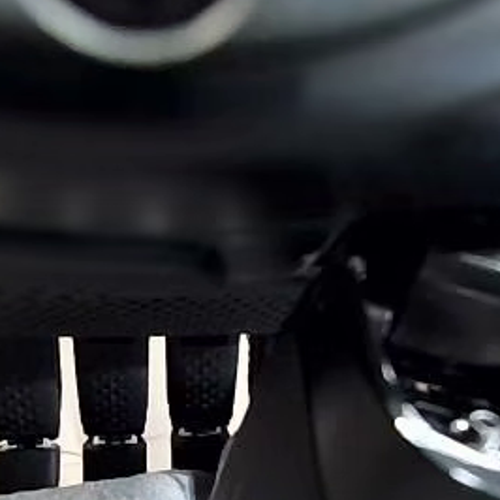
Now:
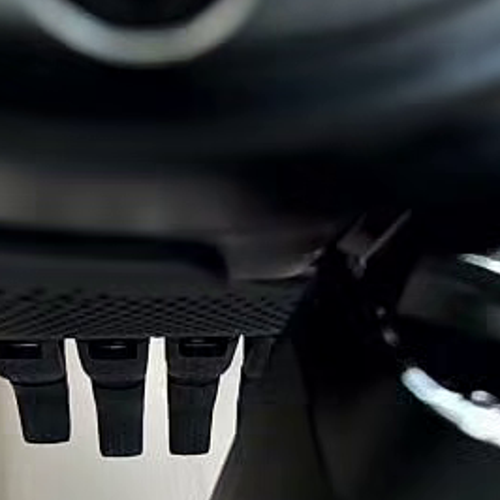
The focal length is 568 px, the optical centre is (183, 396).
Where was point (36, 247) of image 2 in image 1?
on the gripper
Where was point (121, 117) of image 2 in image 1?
on the gripper
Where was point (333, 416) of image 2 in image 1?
on the gripper
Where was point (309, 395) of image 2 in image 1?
on the gripper
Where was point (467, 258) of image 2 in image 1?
on the gripper
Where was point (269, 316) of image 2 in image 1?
on the gripper
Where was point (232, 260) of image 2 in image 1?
on the gripper
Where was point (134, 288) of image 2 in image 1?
on the gripper
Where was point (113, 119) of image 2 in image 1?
on the gripper
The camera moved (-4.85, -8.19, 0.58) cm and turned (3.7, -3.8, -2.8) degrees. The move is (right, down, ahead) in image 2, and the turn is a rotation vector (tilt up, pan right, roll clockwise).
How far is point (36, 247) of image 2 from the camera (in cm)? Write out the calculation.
In image 1: it moves with the camera, so can't triangulate
Estimated depth ≈ 6.2 cm
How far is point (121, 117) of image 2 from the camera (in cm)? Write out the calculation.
In image 1: it moves with the camera, so can't triangulate
Estimated depth ≈ 4.9 cm
